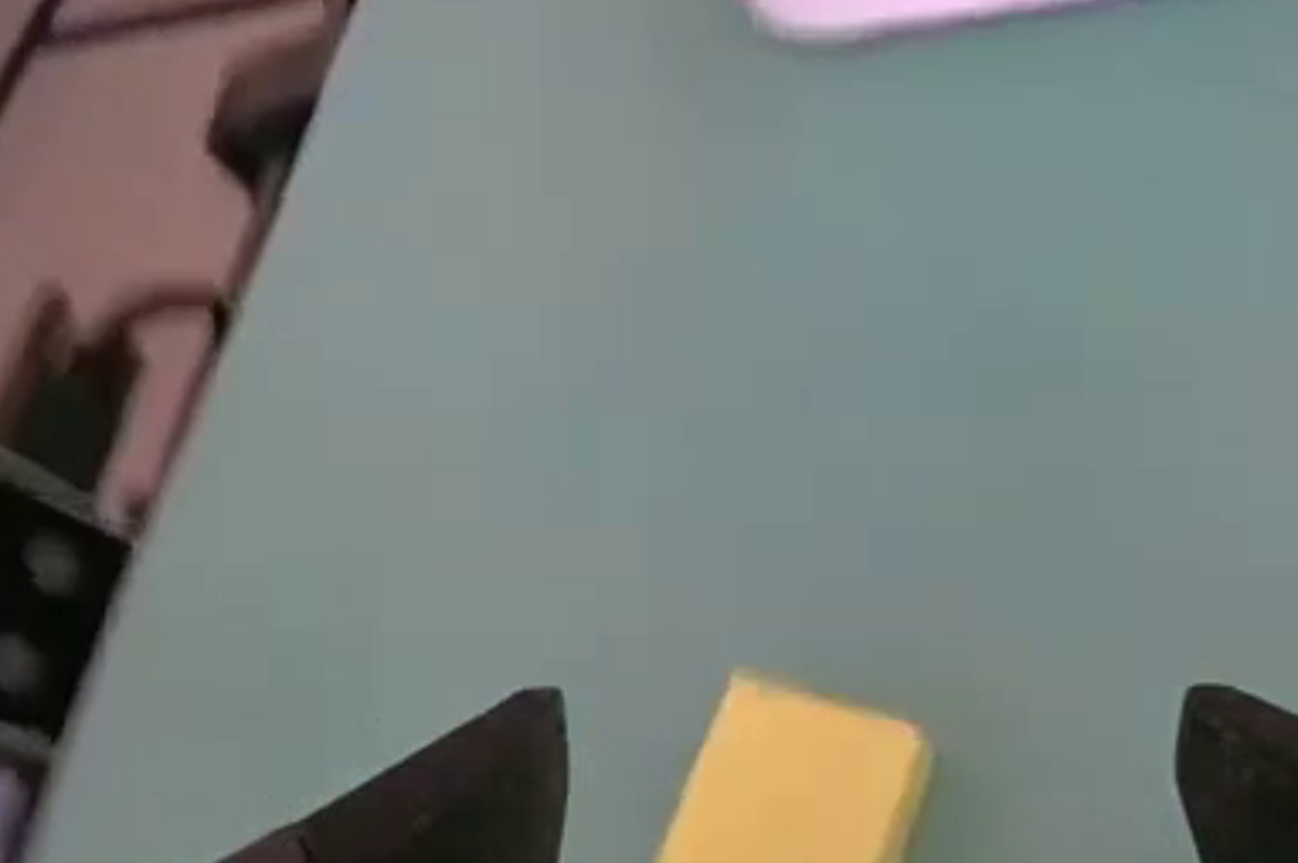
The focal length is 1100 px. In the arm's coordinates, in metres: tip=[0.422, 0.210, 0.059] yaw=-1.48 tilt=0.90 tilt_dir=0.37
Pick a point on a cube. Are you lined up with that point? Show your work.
Cube: pixel (783, 844)
Where the gripper would land, going straight down: (966, 855)
Offset right in the image ~ -0.022 m
Offset up in the image ~ 0.000 m
Image right, in the arm's axes = (cos(yaw), sin(yaw)) = (cos(-1.48), sin(-1.48)) = (0.091, -0.996)
Image up, in the arm's axes = (-sin(yaw), cos(yaw)) = (0.996, 0.091)
Move = offset right * image right + offset up * image up = -0.022 * (0.091, -0.996) + 0.000 * (0.996, 0.091) = (-0.002, 0.022) m
New position = tip + move = (0.422, 0.210) + (-0.002, 0.022) = (0.420, 0.232) m
Distance to move = sqrt((-0.002)**2 + 0.022**2) = 0.022 m
Lined up (within 0.02 m)? 0.022 >= 0.02, so no
